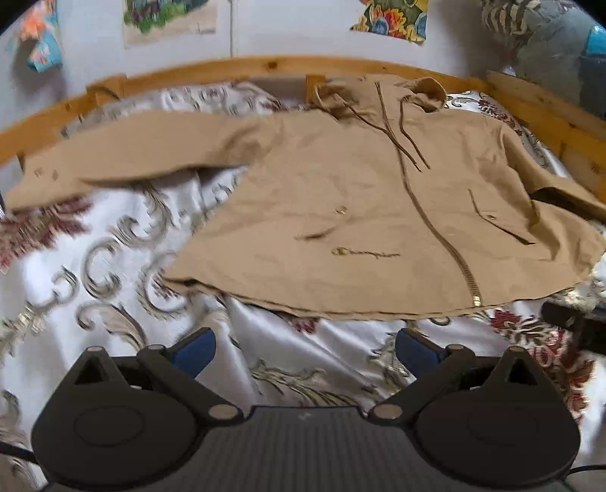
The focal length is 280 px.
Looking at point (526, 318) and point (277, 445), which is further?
point (526, 318)

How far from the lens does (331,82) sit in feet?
1.92

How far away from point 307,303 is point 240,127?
0.32 m

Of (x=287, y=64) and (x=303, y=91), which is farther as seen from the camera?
(x=303, y=91)

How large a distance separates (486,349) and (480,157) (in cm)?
44.0

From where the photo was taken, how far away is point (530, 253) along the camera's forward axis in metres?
0.31

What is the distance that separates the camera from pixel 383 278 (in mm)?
278

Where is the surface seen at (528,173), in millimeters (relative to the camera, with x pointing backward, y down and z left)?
(-377, -162, -408)

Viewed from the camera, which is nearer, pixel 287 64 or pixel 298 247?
pixel 298 247

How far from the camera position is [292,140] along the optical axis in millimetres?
498

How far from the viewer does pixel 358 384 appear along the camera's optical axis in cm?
19.3

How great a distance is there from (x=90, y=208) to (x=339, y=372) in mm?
318

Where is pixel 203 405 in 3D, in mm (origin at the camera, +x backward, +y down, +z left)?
(-61, 36, 26)

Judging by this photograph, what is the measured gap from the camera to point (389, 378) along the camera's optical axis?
196 mm

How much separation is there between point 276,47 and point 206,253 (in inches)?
24.91

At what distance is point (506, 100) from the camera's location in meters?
0.57

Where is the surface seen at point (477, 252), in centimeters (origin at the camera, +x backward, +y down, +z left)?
(-29.2, -1.2, -20.4)

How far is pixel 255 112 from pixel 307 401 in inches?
22.54

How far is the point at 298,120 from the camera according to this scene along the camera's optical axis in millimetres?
545

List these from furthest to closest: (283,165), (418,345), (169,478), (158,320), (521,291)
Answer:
(283,165) → (521,291) → (158,320) → (418,345) → (169,478)

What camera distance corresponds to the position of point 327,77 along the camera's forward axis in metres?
0.59

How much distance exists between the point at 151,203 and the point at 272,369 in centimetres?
26.1

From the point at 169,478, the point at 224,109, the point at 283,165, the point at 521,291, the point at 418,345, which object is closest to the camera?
the point at 169,478
